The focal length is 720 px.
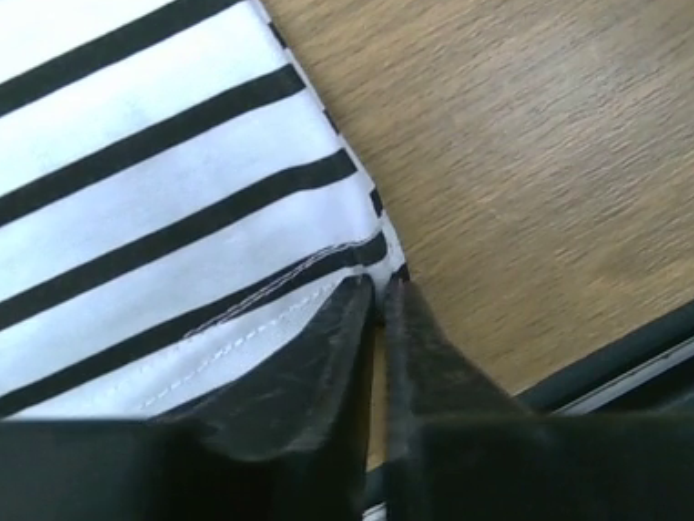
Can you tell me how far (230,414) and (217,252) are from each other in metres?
0.07

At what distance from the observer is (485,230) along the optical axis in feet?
0.49

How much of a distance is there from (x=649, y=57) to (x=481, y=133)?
0.04m

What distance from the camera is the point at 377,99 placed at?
14.1cm

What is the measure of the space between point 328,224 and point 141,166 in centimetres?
3.9

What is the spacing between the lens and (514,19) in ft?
0.45

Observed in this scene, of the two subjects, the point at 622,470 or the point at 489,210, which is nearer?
the point at 622,470

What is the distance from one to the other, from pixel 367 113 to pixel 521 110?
0.104ft

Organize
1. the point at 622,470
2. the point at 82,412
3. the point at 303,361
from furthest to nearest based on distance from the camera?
the point at 82,412 > the point at 303,361 > the point at 622,470

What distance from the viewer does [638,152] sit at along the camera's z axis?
5.73 inches

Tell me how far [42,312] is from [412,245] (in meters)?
0.08

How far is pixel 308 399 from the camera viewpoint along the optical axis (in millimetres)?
86

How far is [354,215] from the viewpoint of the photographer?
0.479 ft

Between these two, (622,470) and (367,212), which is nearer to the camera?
(622,470)

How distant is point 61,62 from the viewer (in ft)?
0.45

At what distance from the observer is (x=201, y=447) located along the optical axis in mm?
42

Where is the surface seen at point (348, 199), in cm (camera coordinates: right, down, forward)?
(0.1, -1.2, 14.5)

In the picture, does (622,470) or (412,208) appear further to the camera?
(412,208)

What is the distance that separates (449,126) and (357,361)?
0.06 metres

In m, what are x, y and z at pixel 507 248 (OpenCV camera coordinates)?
(0.035, -0.003, 0.152)

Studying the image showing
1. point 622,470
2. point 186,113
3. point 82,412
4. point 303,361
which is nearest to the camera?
point 622,470

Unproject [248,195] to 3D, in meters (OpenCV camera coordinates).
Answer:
(-0.020, -0.013, 0.145)

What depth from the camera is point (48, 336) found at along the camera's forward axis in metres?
0.15
